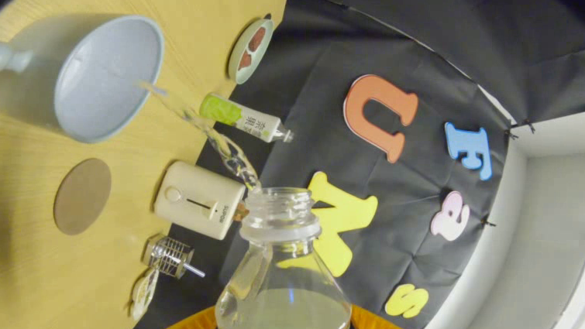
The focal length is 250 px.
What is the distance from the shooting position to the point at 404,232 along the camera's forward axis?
2.812ft

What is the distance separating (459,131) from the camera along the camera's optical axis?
0.892 m

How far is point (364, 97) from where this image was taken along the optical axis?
2.595ft

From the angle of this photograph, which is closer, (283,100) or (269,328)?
(269,328)

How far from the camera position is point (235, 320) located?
0.272 ft

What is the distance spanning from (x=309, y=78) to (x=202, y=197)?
0.536 meters

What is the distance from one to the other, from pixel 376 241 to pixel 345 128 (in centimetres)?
47.0

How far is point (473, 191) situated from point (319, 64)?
912mm

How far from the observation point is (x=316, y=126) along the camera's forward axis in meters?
0.762

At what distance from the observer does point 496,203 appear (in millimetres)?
979

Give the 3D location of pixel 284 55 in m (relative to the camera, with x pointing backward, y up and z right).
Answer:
(-0.727, 0.405, -0.023)

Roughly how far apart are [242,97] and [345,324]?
2.360 ft

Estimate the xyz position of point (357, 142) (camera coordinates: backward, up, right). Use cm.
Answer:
(-79.5, 8.8, 21.0)

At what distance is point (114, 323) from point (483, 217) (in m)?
1.576

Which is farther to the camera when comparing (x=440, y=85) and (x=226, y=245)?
(x=440, y=85)

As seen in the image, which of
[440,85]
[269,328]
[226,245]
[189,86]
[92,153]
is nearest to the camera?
[269,328]

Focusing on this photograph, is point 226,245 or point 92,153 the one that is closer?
point 92,153

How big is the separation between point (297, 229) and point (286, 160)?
0.653 m

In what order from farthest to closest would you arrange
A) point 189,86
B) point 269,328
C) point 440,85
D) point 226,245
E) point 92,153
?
point 440,85
point 226,245
point 189,86
point 92,153
point 269,328

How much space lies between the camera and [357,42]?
2.529 feet

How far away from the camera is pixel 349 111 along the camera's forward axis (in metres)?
0.782

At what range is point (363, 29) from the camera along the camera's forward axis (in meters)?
0.771

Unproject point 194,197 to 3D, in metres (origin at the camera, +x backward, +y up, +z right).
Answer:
(-0.444, -0.068, -0.187)
